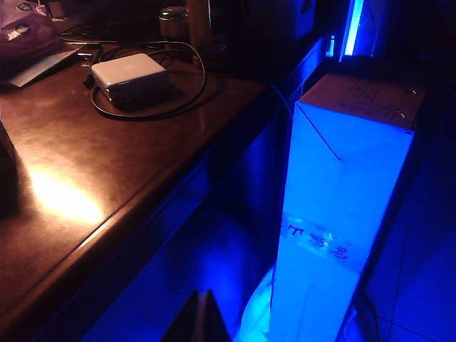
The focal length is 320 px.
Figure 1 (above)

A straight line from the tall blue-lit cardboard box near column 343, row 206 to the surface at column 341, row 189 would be 1.0 inches long.
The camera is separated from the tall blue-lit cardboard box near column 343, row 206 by 14.8 inches.
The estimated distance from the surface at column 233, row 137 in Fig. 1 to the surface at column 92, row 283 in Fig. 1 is 8.3 inches.
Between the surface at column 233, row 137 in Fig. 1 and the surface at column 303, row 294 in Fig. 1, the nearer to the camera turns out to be the surface at column 233, row 137 in Fig. 1.
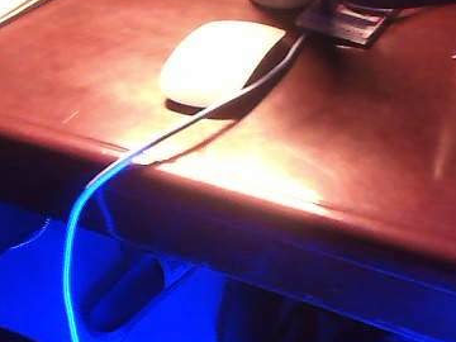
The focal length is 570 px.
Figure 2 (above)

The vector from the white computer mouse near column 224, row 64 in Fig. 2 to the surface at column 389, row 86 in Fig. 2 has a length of 4.2 inches.
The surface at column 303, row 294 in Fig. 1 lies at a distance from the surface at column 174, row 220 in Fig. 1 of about 11.8 inches.
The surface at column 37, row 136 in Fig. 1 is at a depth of 14.1 inches.
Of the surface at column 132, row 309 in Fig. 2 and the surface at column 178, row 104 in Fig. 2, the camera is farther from the surface at column 132, row 309 in Fig. 2.
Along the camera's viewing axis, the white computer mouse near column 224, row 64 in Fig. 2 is 14.5 inches out.
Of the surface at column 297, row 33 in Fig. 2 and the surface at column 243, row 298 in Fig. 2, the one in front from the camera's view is the surface at column 297, row 33 in Fig. 2.
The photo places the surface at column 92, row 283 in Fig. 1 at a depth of 9.1 inches.
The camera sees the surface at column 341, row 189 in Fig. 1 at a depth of 14.3 inches.
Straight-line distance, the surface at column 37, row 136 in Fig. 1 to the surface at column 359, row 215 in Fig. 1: 14.5 inches.
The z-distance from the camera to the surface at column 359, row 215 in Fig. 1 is 14.6 inches.
